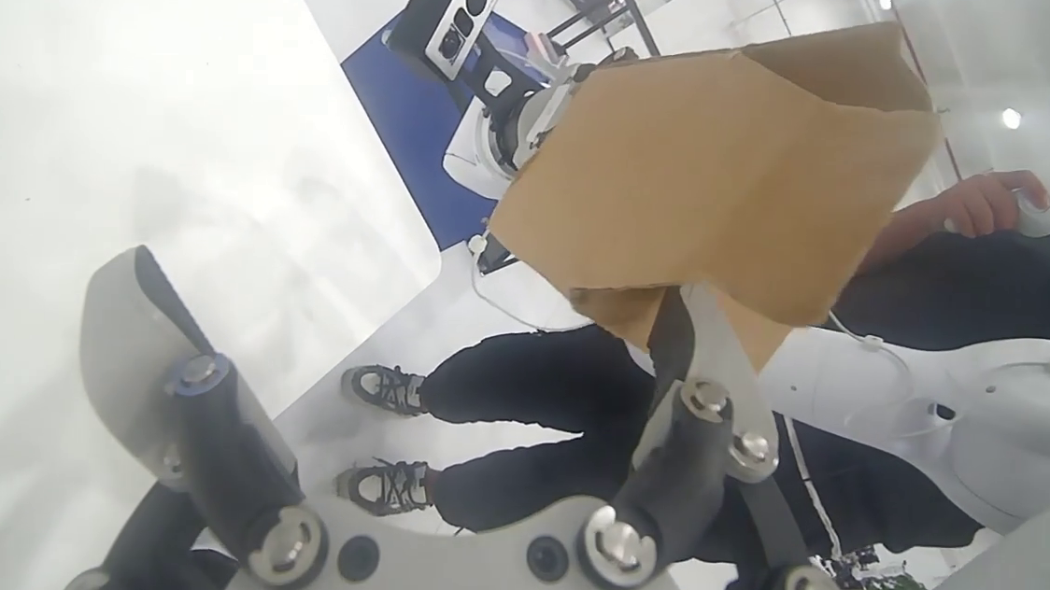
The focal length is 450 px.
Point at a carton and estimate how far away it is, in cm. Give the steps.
Position in the image: (711, 177)
Endpoints: (609, 331), (803, 36)
Span in the image = √((803 − 609)² + (331 − 36)²) = 353 px
Actual span ≈ 9.3 cm
Depth = focal length × actual span / span in the image = 450 × 9.3 / 353 = 11.9 cm
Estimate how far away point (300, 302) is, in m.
0.445
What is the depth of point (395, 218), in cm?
62.7
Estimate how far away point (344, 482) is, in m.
1.145
